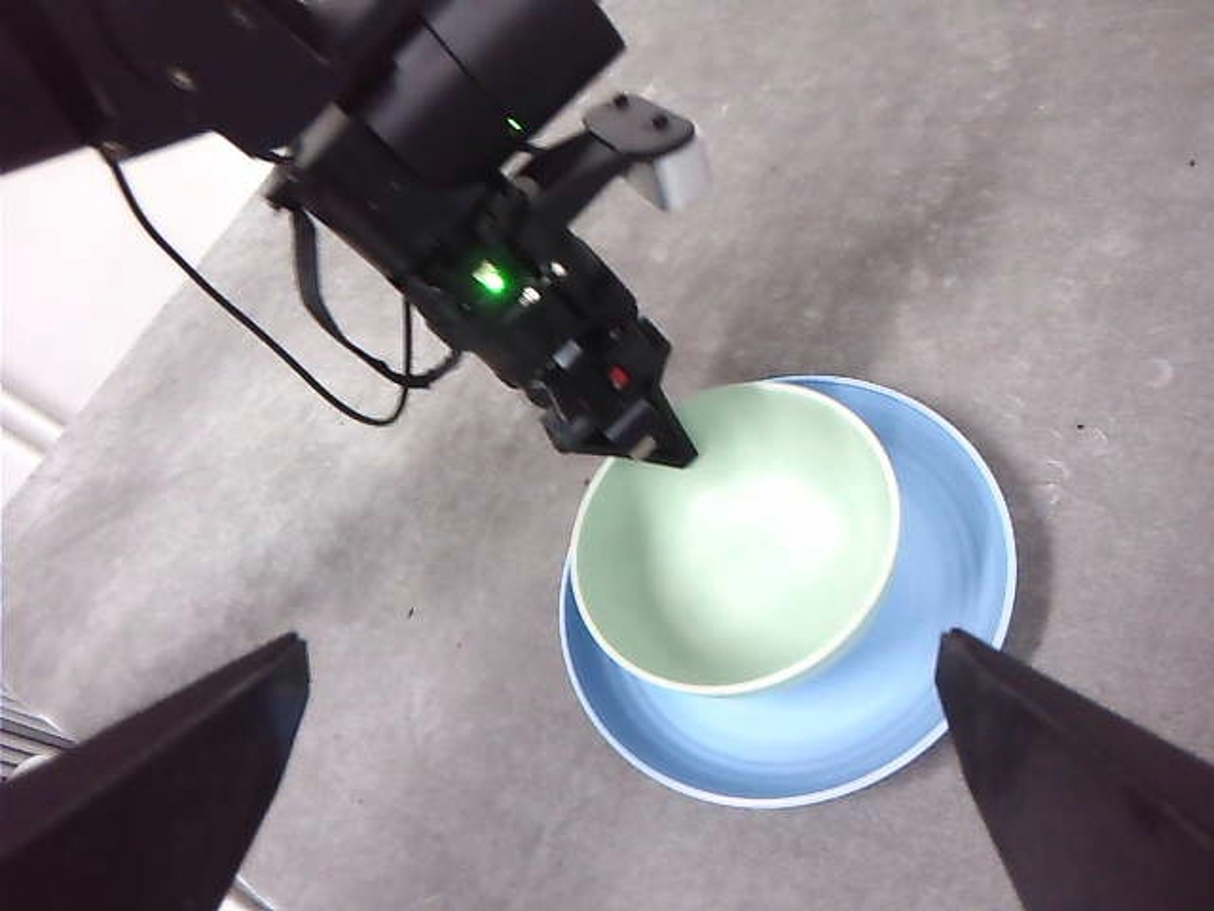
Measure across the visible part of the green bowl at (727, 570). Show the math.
Actual size ≈ 13.7 cm
Edge pixels: (604, 647), (875, 439)
Size in the image = √((875 - 604)² + (647 - 439)²) = 342 px
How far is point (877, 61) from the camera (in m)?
0.557
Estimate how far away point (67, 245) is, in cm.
122.7
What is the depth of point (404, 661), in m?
0.456
